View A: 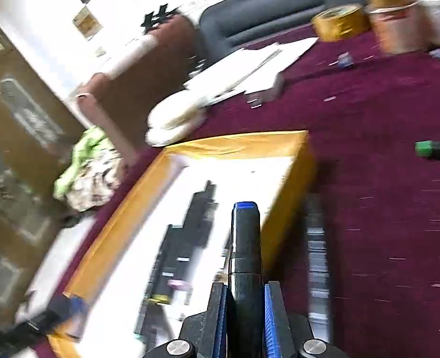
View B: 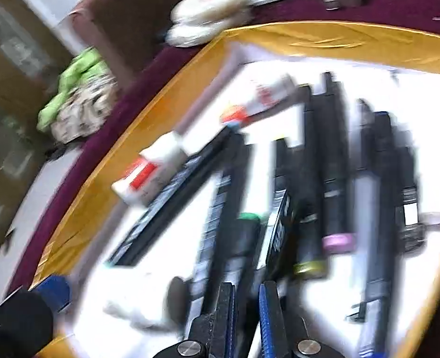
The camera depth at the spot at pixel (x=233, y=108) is 213 mm.
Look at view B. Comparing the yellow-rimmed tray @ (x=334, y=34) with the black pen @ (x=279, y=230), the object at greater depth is the yellow-rimmed tray.
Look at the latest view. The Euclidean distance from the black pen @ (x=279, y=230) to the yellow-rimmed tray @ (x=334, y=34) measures 165 mm.
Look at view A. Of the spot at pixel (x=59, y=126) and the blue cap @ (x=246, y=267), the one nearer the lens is the blue cap @ (x=246, y=267).
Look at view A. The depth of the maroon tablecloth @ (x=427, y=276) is 152 mm.
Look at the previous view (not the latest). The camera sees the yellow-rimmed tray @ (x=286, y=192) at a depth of 239 mm.
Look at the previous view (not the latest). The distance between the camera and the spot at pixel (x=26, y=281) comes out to 2413 mm.
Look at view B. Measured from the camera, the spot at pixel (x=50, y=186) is 2211 mm away.
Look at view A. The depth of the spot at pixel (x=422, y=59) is 322 mm.
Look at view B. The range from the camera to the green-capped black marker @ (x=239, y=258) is 134 mm.
